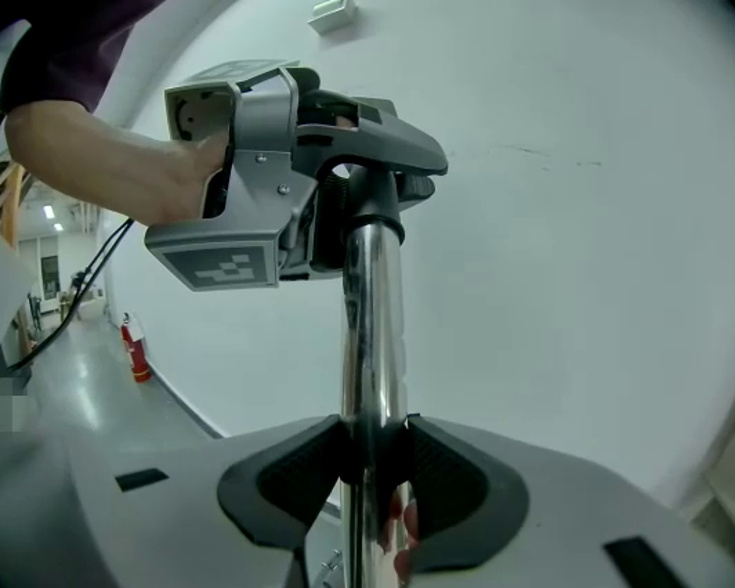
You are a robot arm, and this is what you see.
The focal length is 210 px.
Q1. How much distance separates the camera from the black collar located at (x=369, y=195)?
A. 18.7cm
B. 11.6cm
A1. B.

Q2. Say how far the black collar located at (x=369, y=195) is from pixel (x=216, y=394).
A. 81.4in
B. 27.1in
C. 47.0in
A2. B.

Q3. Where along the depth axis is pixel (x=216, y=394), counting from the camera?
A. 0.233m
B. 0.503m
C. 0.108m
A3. B.

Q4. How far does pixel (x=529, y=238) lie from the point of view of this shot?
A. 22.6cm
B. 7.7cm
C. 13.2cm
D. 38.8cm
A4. A.

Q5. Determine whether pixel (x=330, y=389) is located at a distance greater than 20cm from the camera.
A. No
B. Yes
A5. B.

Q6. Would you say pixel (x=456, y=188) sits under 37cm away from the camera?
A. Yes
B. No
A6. A.

